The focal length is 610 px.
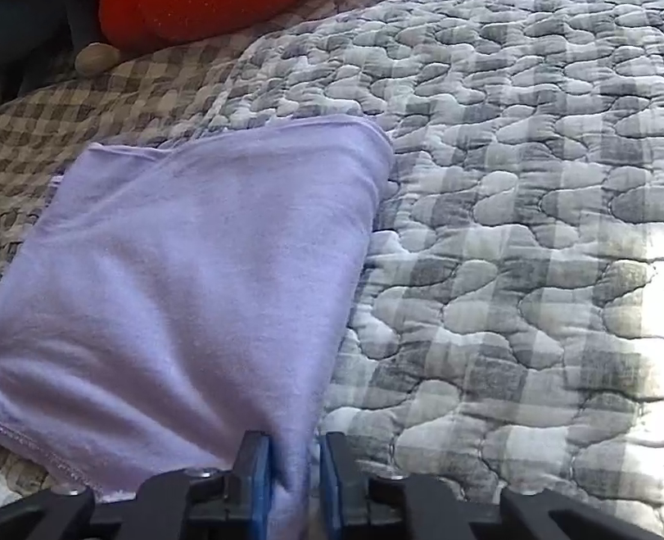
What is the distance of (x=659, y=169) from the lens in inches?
7.51

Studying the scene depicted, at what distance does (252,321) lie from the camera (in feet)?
0.603

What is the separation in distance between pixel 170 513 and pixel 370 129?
0.188 meters

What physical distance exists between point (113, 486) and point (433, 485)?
0.362 feet

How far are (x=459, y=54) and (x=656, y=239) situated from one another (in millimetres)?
165

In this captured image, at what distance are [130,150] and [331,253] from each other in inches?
5.83

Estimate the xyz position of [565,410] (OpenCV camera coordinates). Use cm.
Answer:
(6.1, 3.6, 14.8)

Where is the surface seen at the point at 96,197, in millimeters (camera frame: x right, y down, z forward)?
(-116, -37, 284)

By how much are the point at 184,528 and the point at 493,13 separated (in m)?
0.316

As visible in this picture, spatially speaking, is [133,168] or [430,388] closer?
[430,388]

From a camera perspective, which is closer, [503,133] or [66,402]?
[66,402]

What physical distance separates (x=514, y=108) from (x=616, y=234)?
0.306 feet

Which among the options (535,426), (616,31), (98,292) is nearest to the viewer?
(535,426)

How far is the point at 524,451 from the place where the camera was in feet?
0.475

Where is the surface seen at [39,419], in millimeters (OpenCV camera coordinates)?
(-105, 54, 197)

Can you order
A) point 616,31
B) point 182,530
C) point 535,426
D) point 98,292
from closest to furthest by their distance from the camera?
point 182,530 → point 535,426 → point 98,292 → point 616,31

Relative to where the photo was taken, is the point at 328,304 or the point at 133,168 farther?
the point at 133,168

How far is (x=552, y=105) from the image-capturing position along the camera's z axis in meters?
0.240

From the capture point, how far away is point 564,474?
0.135 m

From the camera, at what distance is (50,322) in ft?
0.727

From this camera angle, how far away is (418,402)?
0.551 feet

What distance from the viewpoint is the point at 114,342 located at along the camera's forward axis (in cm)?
19.1

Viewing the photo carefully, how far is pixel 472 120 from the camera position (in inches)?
10.05
